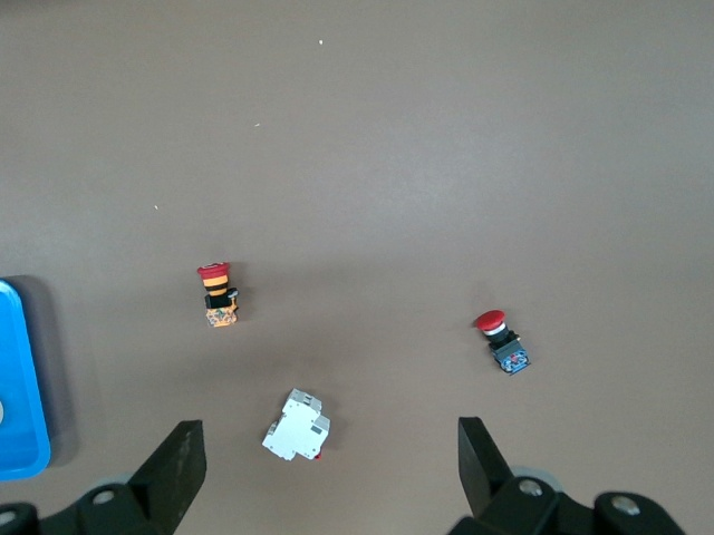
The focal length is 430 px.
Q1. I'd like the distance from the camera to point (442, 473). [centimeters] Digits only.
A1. 59.1

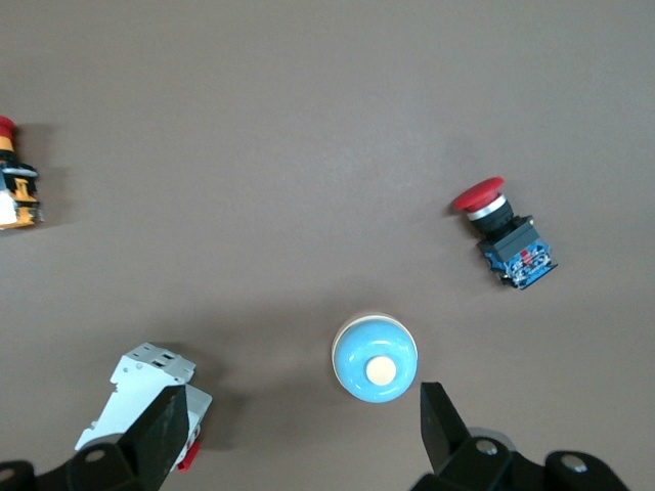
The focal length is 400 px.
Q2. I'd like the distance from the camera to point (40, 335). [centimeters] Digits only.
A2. 29.8

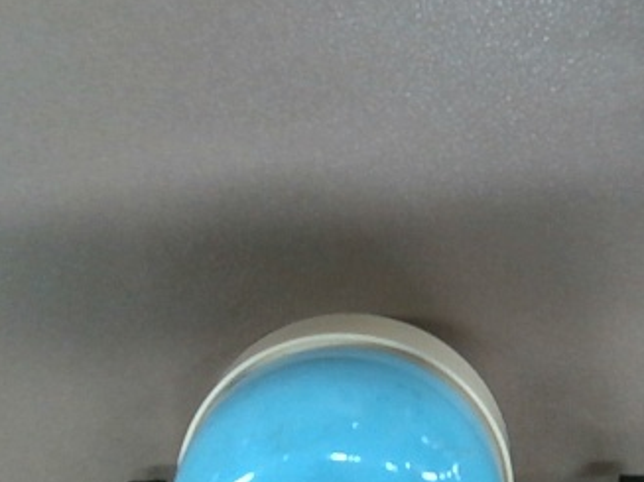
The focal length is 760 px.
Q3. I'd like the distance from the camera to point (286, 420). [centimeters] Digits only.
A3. 12.6

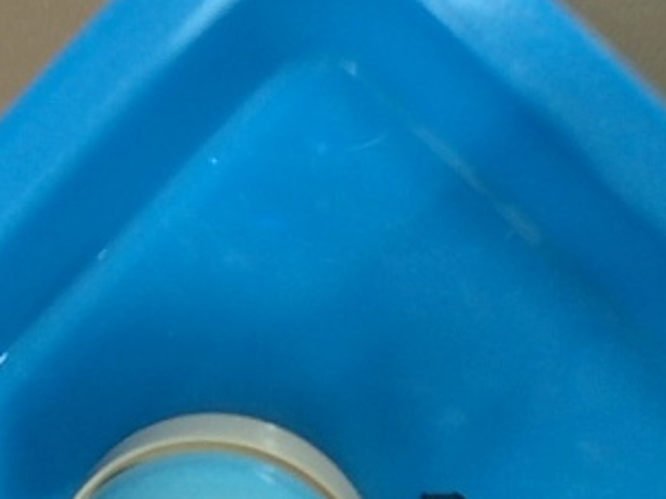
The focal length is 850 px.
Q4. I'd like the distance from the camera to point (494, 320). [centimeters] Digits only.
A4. 16.7

